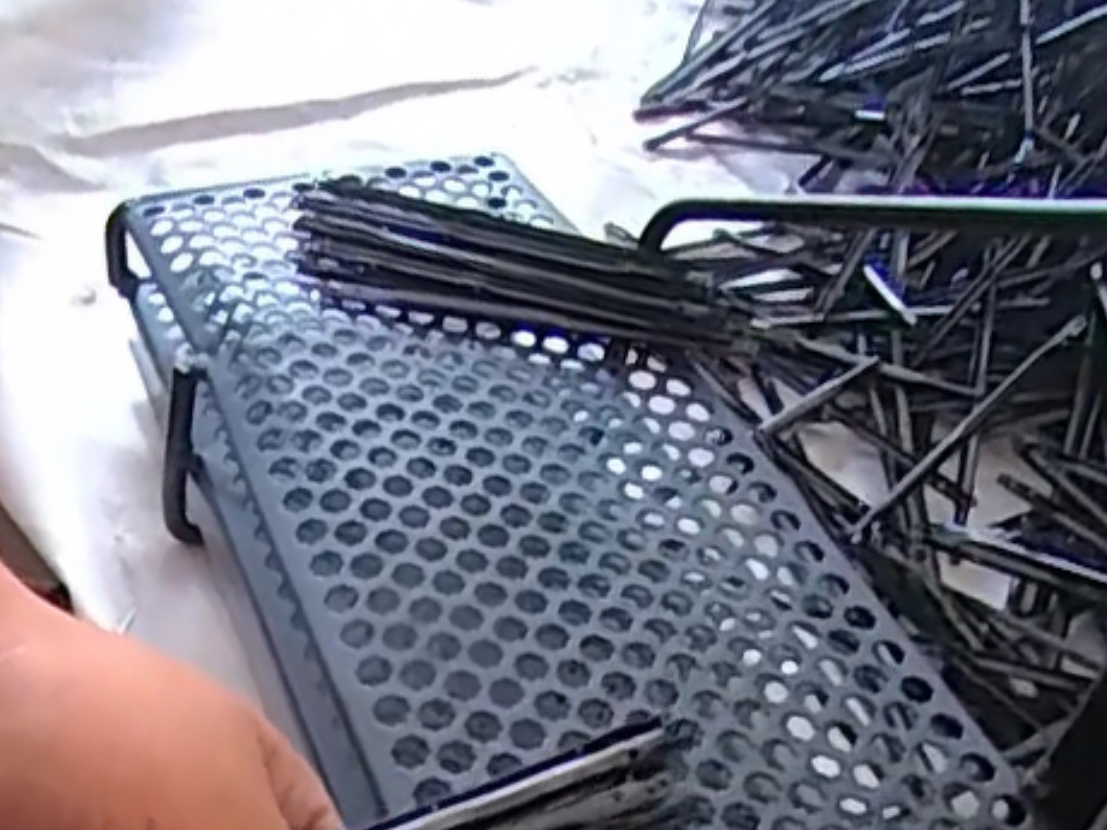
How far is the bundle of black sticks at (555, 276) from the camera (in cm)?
43.3
